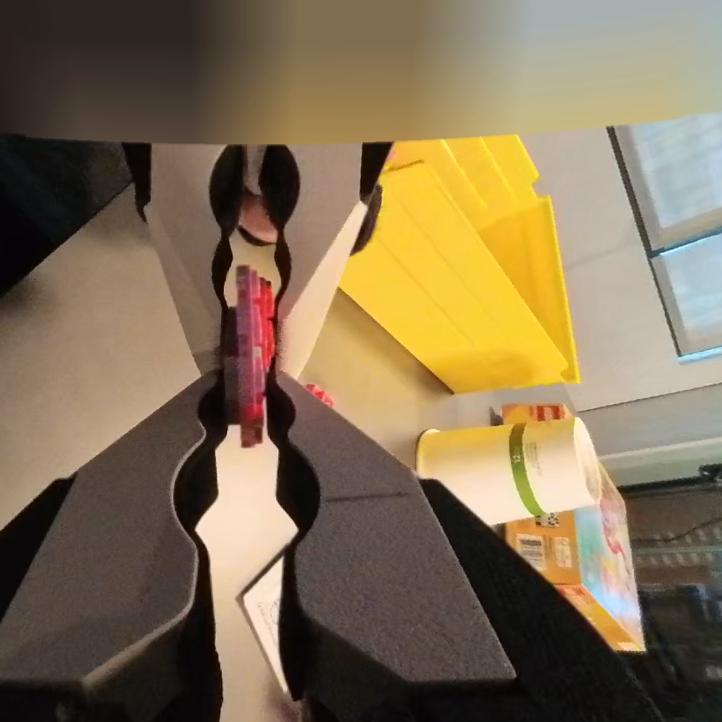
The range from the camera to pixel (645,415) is 364.0 centimeters.
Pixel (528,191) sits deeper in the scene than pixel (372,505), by 50.7 centimeters.
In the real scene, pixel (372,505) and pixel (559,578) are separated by 48.5 centimeters, point to point.
